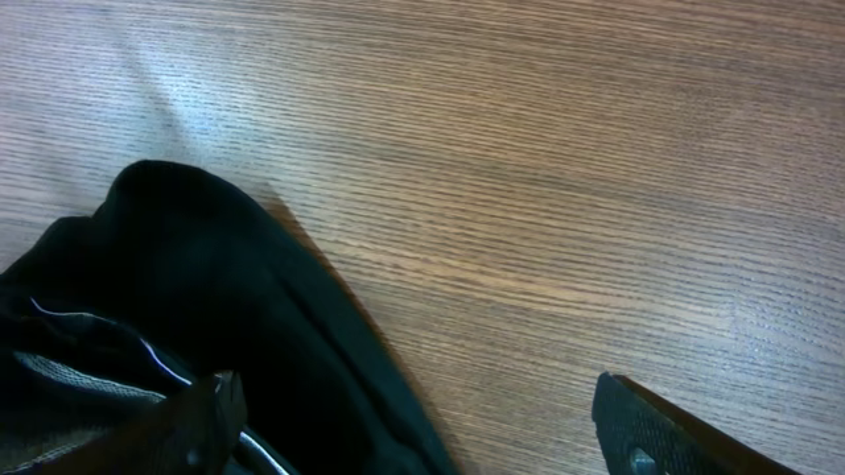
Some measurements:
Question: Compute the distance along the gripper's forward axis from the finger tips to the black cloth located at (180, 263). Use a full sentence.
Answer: The fingertips would come level with the black cloth located at (180, 263) after a forward move of 9.6 cm.

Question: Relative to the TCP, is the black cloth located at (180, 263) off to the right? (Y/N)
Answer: N

